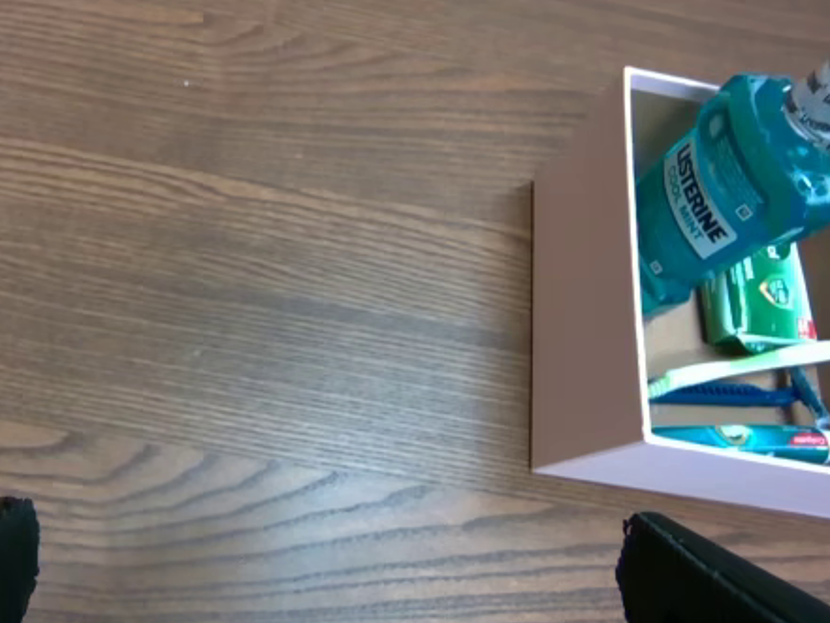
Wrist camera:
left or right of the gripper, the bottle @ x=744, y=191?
right
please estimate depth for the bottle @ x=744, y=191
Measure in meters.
0.265
